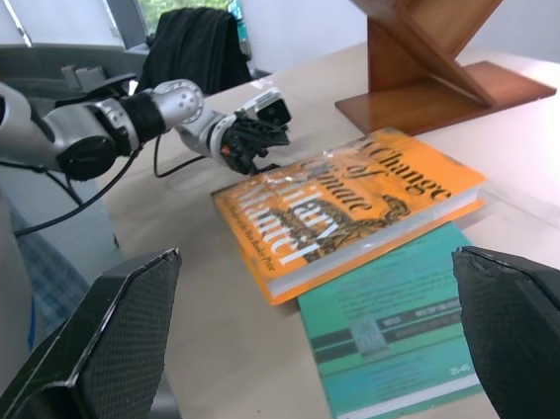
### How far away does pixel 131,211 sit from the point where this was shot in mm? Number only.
503

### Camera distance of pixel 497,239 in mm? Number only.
367

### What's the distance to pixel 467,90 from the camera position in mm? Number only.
575

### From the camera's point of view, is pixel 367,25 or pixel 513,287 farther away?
pixel 367,25

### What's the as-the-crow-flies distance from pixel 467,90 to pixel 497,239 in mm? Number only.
300

